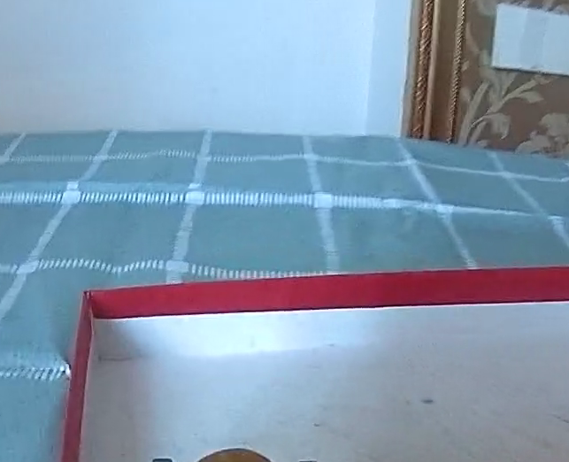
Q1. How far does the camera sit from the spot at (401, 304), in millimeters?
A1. 304 mm

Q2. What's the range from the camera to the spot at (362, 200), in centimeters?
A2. 47.6 cm

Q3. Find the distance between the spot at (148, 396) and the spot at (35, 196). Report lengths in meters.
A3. 0.256 m

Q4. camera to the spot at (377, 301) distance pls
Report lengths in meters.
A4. 0.302 m

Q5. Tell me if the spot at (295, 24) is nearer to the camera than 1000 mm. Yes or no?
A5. Yes

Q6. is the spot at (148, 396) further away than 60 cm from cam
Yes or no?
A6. No

